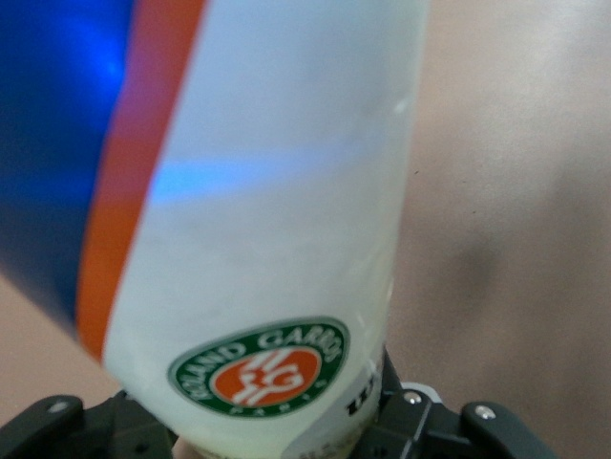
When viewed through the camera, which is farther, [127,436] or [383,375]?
[383,375]

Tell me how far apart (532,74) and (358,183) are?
0.414m

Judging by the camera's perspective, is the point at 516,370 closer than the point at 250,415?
No

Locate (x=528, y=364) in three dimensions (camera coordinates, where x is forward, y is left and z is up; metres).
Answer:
(0.172, -0.103, -0.061)

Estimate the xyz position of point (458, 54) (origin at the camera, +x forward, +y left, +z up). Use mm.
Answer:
(420, -172, 204)

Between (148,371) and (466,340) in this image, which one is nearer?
(148,371)

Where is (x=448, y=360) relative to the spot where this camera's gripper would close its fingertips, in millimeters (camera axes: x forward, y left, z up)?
(12, -77, 1)

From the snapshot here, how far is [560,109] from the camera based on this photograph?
325 millimetres

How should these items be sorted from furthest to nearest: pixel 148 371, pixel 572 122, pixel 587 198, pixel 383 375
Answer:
pixel 572 122 > pixel 587 198 > pixel 383 375 > pixel 148 371

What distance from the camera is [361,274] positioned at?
70 millimetres

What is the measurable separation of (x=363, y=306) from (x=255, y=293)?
0.95 inches

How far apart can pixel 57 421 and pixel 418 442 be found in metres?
0.094

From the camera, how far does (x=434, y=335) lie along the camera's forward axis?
0.609 feet

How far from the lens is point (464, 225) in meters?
0.236

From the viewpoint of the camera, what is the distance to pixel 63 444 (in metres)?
0.098

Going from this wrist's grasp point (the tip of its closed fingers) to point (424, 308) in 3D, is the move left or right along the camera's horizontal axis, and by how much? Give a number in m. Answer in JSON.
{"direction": "right", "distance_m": 0.072}

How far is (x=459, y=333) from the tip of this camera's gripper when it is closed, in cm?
9.0

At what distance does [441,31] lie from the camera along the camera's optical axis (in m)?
0.472

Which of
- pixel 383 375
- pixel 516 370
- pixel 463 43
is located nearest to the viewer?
pixel 383 375

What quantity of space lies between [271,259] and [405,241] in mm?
183

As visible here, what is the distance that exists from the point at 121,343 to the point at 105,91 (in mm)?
42

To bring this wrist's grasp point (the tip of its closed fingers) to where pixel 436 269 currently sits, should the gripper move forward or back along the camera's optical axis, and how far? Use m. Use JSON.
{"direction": "forward", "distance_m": 0.049}

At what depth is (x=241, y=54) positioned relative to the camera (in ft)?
0.149

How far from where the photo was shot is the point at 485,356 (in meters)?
0.176

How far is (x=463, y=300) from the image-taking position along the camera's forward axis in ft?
0.650

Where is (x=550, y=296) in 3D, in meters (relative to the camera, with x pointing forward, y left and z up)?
(0.196, -0.129, -0.034)
